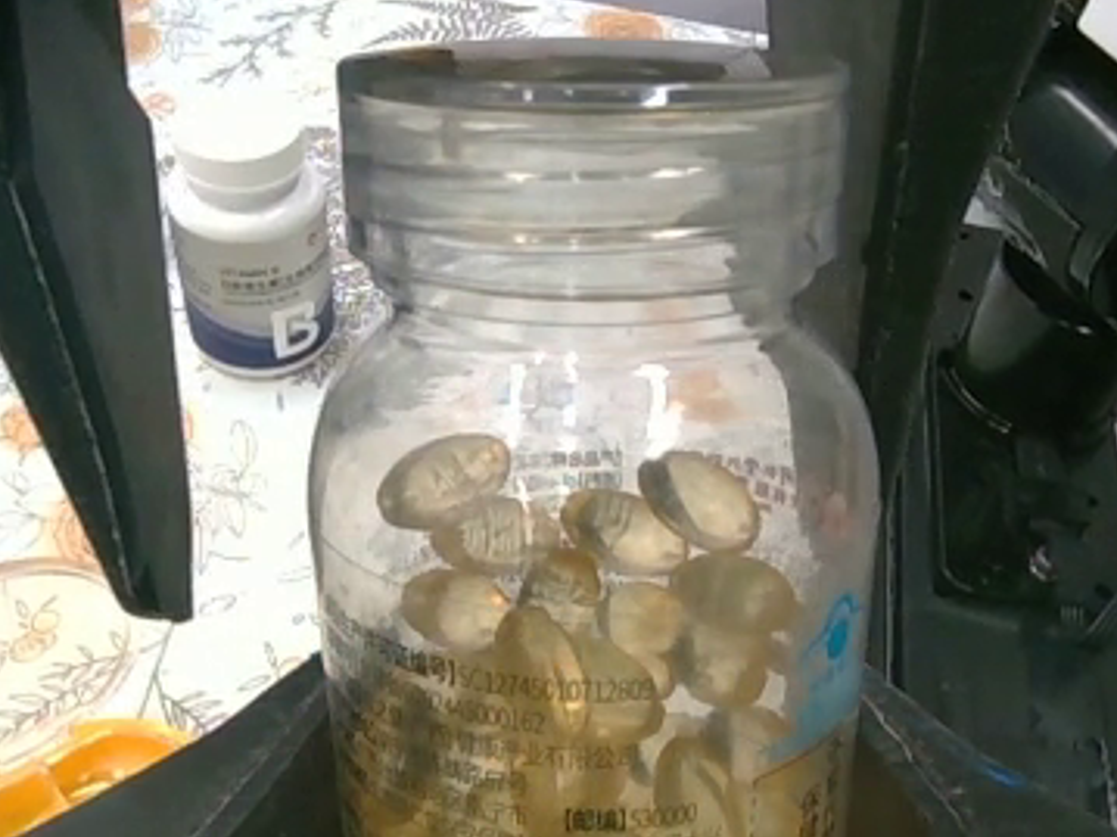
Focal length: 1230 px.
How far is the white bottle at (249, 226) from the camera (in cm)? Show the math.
Physical size ~ 9.3 cm
Edge pixels: (223, 94), (279, 375)
Size in pixels = sqrt((279 - 223)**2 + (375 - 94)**2) = 287 px
Depth = focal length * physical size / size in pixels = 1230 * 9.3 / 287 = 39.9 cm
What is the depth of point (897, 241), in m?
0.115
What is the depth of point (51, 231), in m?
0.105
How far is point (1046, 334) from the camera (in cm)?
40.9
